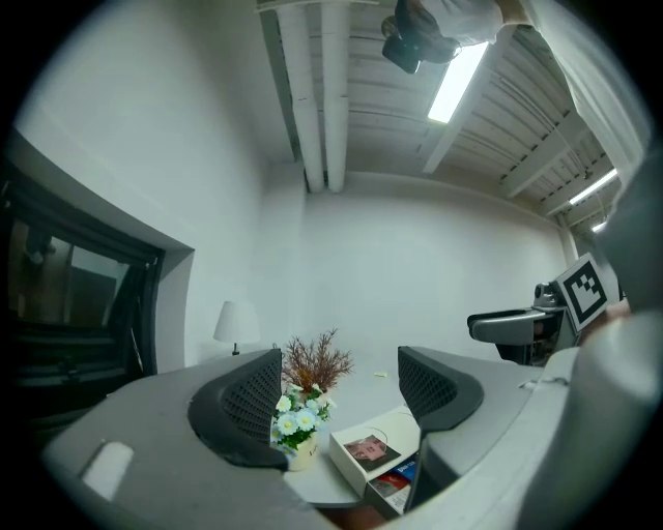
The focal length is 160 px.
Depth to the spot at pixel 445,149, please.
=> It's roughly 45.2 in from the lens.
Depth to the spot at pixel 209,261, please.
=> It's roughly 30.4 in from the lens.
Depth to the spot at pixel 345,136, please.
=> It's roughly 39.5 in from the lens.
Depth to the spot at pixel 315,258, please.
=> It's roughly 58.0 in from the lens.
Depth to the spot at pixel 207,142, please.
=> It's roughly 23.8 in from the lens.
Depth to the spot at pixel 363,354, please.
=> It's roughly 50.5 in from the lens.
